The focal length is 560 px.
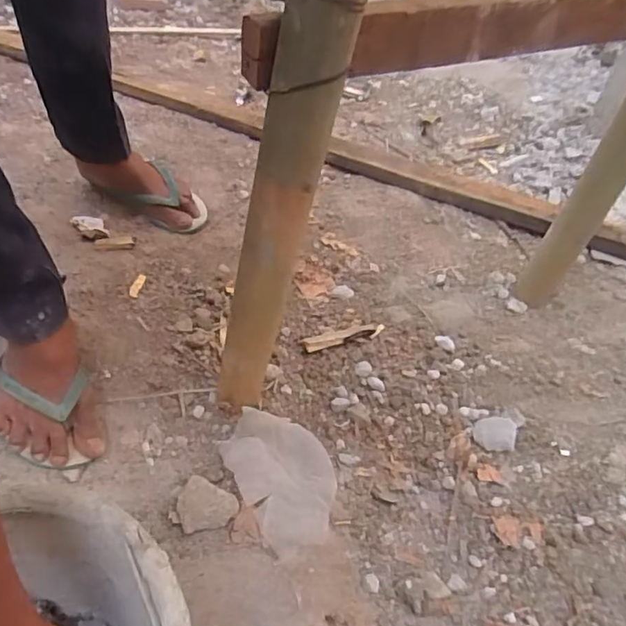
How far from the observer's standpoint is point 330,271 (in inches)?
37.27

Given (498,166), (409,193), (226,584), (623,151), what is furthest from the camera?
(498,166)

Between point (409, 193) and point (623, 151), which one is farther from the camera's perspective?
point (409, 193)

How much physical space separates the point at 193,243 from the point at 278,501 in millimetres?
539

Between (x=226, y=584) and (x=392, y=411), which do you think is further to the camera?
(x=392, y=411)

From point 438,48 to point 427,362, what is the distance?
0.423 meters

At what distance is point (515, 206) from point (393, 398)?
55.7 centimetres

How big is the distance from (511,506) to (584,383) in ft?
0.875

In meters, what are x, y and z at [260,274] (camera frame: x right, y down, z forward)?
(-0.053, -0.038, 0.552)

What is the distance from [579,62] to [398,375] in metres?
1.658

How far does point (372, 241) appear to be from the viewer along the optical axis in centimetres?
106.0

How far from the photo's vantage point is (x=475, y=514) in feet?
2.099

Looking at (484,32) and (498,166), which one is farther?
(498,166)

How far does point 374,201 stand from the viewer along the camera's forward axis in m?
1.143

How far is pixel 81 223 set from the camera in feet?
3.110

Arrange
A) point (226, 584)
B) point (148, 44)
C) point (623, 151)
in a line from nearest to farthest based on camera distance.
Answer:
point (226, 584) → point (623, 151) → point (148, 44)

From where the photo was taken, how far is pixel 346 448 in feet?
2.313

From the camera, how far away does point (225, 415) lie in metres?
0.706

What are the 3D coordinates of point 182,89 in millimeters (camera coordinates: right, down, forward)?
(-351, -593, 1484)

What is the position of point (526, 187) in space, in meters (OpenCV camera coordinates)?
(0.449, -0.264, 1.247)

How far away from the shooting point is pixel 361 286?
93.7 cm

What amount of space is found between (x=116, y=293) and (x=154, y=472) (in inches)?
12.54

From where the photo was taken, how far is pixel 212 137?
50.52 inches
